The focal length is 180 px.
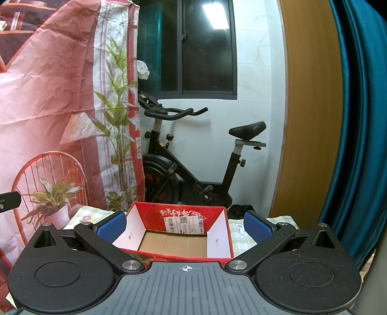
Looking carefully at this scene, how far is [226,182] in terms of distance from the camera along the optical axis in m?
1.216

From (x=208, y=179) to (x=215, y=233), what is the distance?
1025 mm

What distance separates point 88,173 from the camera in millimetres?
802

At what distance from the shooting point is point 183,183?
1.364m

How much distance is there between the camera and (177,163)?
129.8 centimetres

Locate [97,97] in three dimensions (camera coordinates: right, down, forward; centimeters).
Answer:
(-43.7, -35.9, 77.9)

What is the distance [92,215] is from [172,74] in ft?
4.515

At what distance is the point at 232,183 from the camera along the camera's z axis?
151.5 cm

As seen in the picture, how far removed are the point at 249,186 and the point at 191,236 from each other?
1015 millimetres

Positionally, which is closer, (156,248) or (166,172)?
(156,248)

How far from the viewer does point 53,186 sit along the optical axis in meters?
0.597

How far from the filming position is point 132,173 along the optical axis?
3.789 ft

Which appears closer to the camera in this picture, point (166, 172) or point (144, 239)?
point (144, 239)

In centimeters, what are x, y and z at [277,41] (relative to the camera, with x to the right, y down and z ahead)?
(53.6, -74.2, 75.0)

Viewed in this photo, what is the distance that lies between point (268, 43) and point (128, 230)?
151.2 centimetres

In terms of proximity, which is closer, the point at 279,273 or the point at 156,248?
the point at 279,273

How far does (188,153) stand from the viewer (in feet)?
5.053

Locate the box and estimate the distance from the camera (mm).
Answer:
(184,213), 586 mm
